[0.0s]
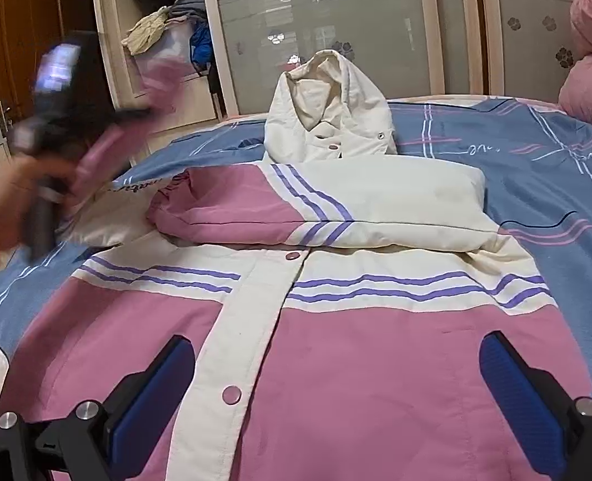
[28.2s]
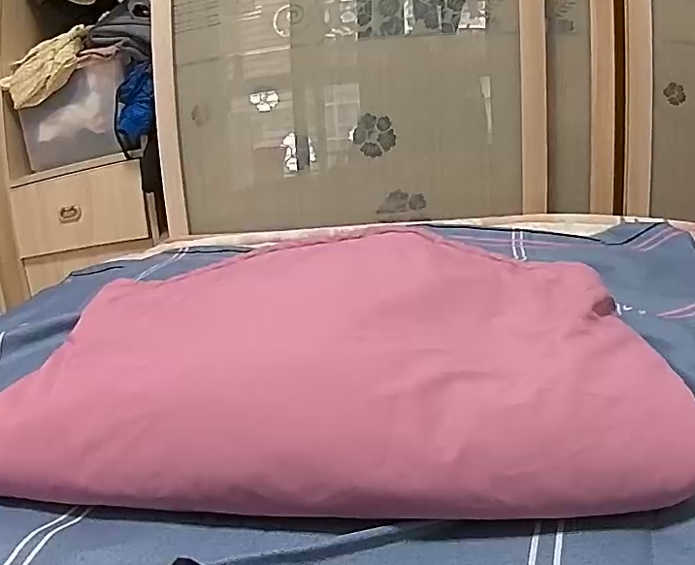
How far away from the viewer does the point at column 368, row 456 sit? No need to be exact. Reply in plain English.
From the viewpoint of this photo, the point at column 368, row 456 is 12 inches away.
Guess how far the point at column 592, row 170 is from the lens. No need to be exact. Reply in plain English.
The point at column 592, row 170 appears at a camera distance of 47 inches.
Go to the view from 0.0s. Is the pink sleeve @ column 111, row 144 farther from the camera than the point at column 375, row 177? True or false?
False.
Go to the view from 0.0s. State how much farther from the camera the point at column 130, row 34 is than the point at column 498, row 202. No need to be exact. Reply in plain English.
The point at column 130, row 34 is more remote from the camera than the point at column 498, row 202 by 33 inches.
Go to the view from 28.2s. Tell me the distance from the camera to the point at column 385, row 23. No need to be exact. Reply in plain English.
The depth of the point at column 385, row 23 is 45 inches.
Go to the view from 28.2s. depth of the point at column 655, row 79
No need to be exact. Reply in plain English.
In camera coordinates, the point at column 655, row 79 has a depth of 42 inches.
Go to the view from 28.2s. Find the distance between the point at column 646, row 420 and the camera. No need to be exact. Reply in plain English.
Measured from the camera, the point at column 646, row 420 is 12 inches away.
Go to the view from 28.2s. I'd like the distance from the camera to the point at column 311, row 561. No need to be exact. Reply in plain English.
The camera is separated from the point at column 311, row 561 by 12 inches.
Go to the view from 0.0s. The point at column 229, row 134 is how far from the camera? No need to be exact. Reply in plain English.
The image puts the point at column 229, row 134 at a depth of 38 inches.
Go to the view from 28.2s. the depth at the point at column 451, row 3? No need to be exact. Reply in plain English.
From the lens, the point at column 451, row 3 is about 44 inches away.
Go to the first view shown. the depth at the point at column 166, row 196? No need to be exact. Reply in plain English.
In camera coordinates, the point at column 166, row 196 has a depth of 18 inches.
